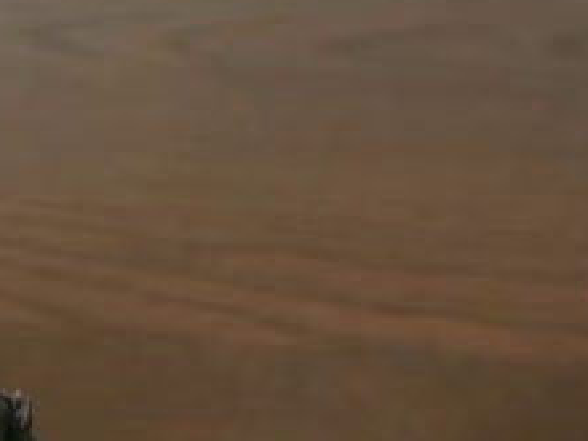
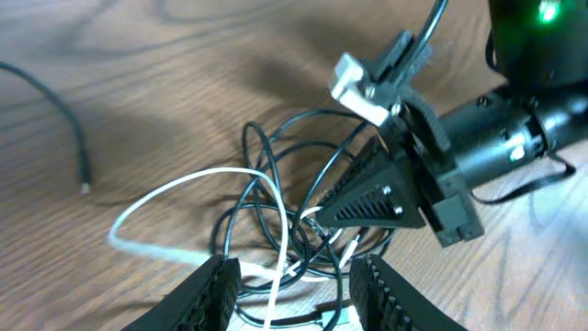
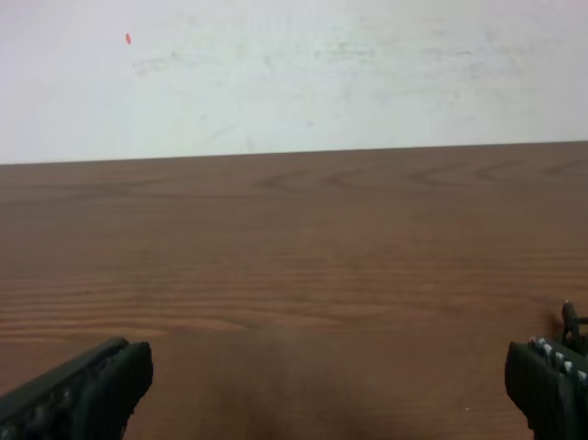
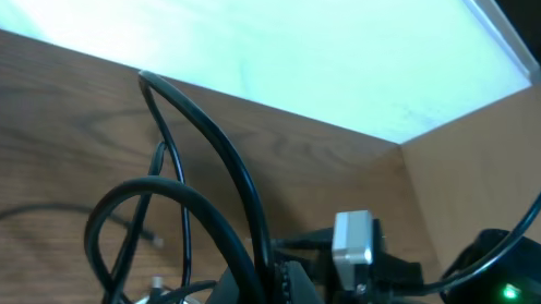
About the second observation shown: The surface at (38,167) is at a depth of 22.2 cm.
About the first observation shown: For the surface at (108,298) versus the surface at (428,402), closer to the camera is the surface at (428,402).
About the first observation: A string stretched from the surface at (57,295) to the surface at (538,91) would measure 26.1 cm.
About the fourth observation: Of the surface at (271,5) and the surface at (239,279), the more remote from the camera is the surface at (271,5).
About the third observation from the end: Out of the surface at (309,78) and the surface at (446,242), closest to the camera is the surface at (446,242).
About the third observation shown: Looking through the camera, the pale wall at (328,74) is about 55.2 cm away.
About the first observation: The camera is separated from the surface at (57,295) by 36.9 cm.
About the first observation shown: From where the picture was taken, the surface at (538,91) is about 45.6 cm away.
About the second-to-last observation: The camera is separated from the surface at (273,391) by 26.9 cm.
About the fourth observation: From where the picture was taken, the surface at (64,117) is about 40.8 cm away.
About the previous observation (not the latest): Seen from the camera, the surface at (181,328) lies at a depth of 32.4 cm.
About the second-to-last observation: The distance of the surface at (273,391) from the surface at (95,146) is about 48.9 cm.
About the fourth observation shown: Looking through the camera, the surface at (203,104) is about 57.4 cm away.
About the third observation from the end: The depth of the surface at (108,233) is 22.5 cm.
